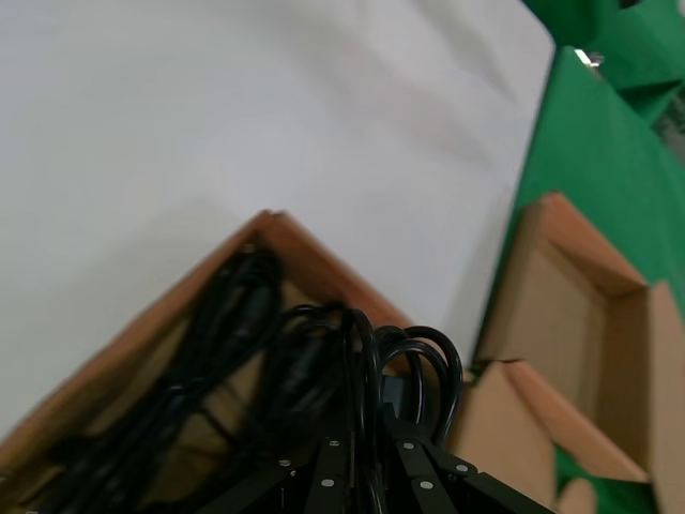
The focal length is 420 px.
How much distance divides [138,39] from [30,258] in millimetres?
191

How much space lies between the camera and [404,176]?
1.385ft

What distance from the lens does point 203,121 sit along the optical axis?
0.322 m

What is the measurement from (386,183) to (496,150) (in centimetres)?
21.2

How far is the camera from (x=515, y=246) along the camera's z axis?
459mm

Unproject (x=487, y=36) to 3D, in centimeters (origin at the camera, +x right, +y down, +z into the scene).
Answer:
(22.3, -34.8, 64.9)

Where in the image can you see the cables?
(412,369)

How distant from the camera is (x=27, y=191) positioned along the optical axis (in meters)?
0.239

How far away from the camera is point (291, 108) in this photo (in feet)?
1.233

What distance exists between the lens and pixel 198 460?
0.235 metres

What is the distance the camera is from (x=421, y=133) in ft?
1.522

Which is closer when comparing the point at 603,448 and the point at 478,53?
the point at 603,448

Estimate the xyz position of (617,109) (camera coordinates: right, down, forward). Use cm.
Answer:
(54.8, -30.3, 83.5)

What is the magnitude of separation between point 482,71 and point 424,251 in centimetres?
35.2

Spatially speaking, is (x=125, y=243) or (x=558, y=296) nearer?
(x=125, y=243)

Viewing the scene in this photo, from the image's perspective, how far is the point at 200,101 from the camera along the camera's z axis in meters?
0.327

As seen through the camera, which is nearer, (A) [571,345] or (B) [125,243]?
(B) [125,243]

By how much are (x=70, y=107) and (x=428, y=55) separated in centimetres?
42.3
